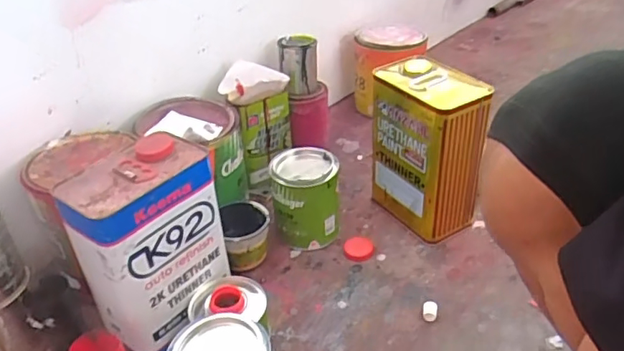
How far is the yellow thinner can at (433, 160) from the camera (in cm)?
86.6
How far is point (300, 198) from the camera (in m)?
0.811
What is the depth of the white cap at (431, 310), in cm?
74.8
